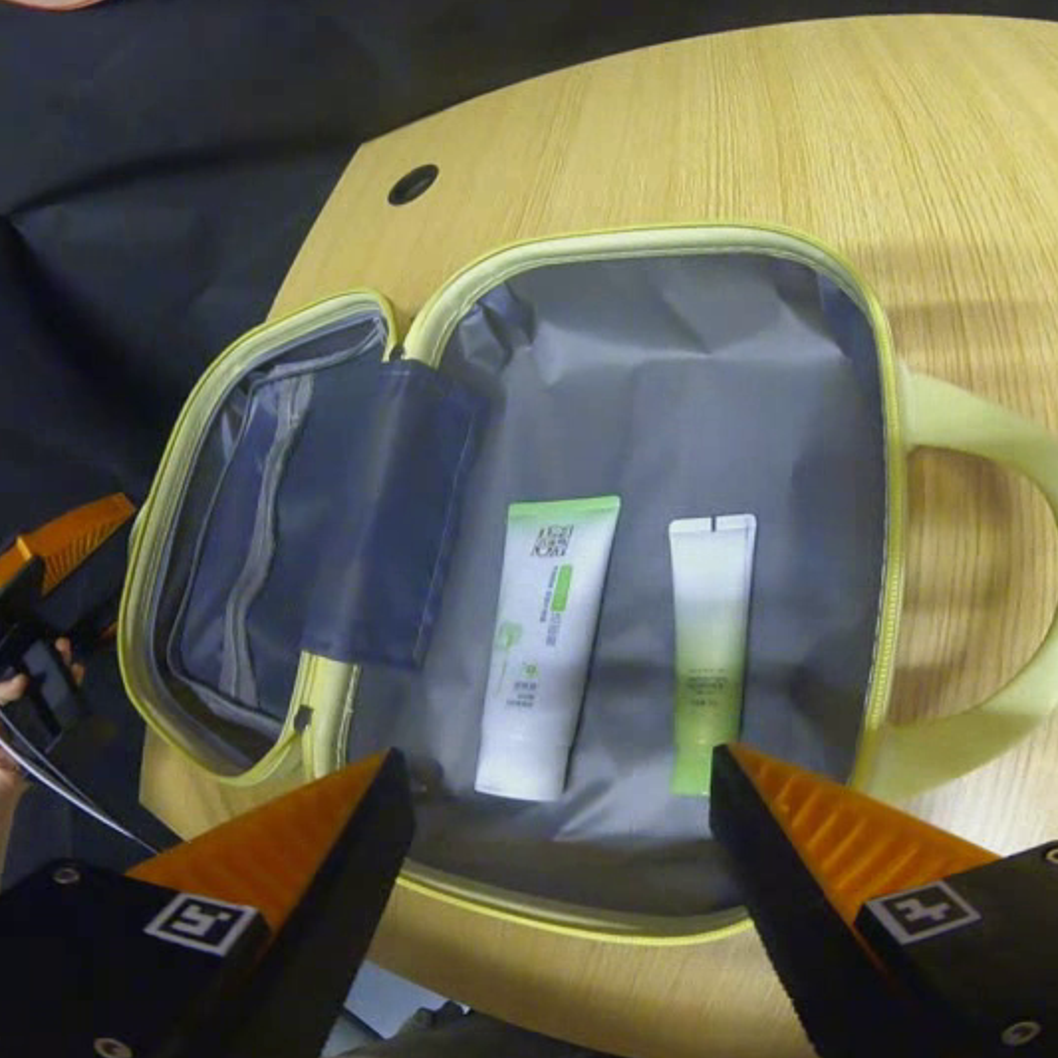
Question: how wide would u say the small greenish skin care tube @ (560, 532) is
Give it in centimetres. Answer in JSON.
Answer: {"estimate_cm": 4.1}

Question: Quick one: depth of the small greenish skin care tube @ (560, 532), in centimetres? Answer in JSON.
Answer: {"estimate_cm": 28.4}

